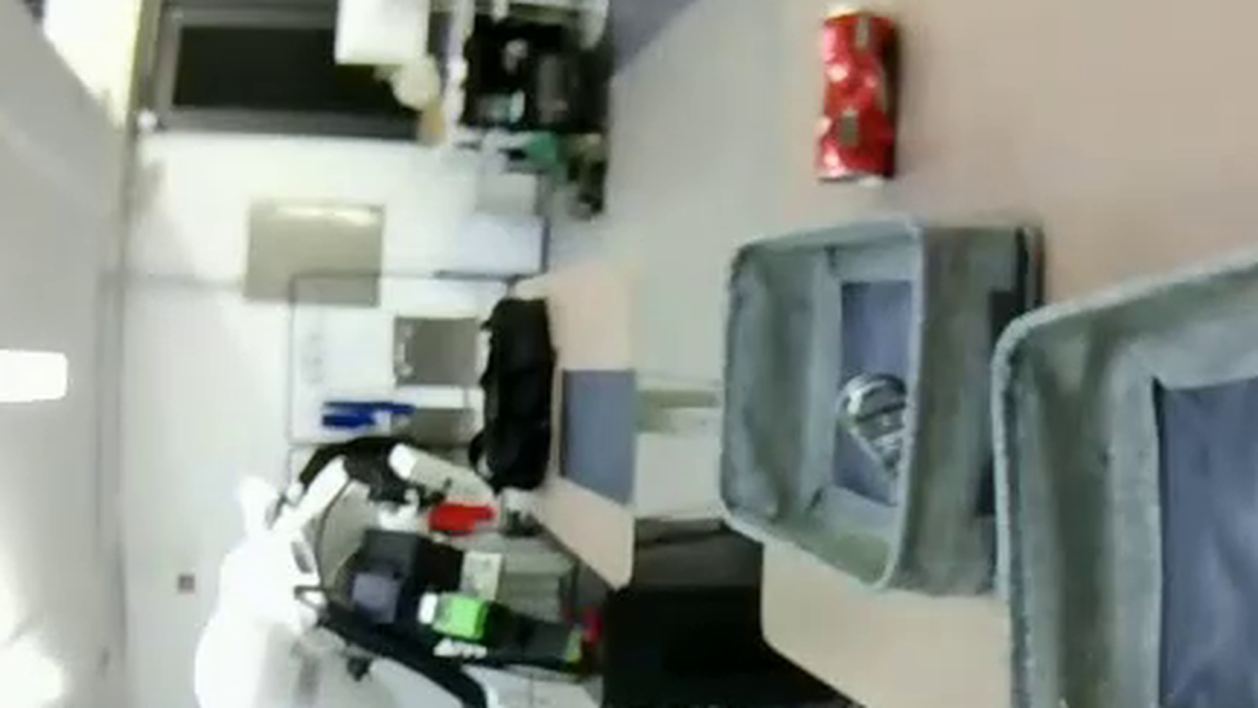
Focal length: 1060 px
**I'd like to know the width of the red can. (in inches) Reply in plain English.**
The red can: about 2.2 inches.

